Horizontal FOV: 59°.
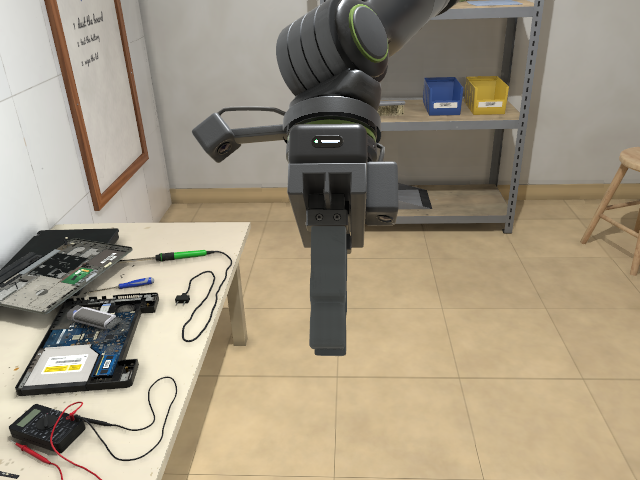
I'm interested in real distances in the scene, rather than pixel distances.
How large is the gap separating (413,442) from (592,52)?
6.998 feet

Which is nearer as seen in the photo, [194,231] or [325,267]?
[325,267]

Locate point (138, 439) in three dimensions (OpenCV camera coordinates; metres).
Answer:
(-0.348, 0.383, 1.088)

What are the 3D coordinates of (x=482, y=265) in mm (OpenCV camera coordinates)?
(717, 112, 2502)

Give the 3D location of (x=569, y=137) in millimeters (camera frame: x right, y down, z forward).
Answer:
(1294, -531, 2941)

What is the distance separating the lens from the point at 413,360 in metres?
1.952

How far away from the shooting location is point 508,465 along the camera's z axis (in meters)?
1.551

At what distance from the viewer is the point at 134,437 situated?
109.3 centimetres

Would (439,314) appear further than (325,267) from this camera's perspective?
Yes

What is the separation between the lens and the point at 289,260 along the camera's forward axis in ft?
8.526

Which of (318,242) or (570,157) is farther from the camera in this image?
(570,157)

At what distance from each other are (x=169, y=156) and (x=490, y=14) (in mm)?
1773

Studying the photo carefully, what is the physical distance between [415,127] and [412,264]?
0.614 metres

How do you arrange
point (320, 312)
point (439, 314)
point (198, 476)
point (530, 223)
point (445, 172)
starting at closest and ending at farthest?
point (320, 312), point (198, 476), point (439, 314), point (530, 223), point (445, 172)

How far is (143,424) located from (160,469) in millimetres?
125

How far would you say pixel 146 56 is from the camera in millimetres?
2843

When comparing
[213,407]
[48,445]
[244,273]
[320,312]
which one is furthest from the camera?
[244,273]

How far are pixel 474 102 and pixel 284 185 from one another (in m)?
1.116

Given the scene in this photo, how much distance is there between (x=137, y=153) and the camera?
2.690 m

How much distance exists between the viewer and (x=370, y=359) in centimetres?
196.4

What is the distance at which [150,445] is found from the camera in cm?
107.4

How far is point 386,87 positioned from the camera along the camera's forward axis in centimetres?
287.0

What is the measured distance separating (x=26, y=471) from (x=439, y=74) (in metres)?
2.460
